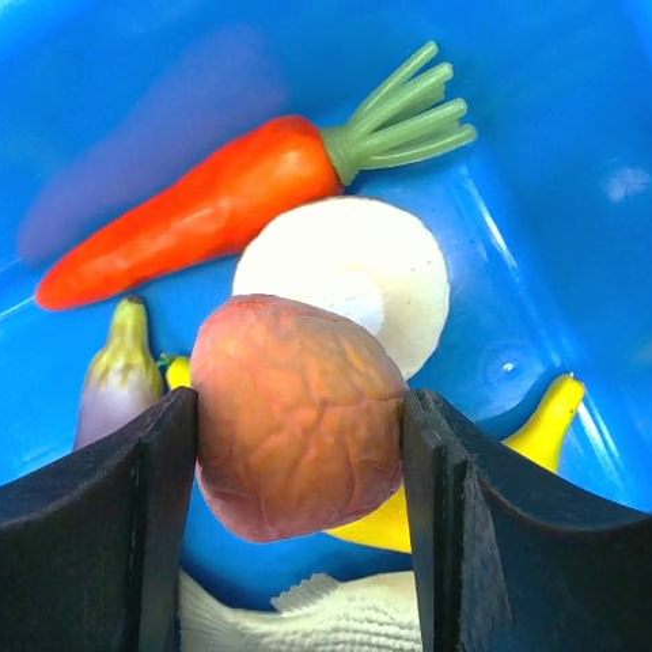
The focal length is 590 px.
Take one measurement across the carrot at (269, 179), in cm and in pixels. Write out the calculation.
Physical size ≈ 18.4 cm
Opposite edges: (35, 295), (443, 94)
Size in the image = √((443 − 35)² + (295 − 94)²) = 455 px
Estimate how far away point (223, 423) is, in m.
0.133
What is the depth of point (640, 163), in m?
0.141
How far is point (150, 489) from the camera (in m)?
0.101
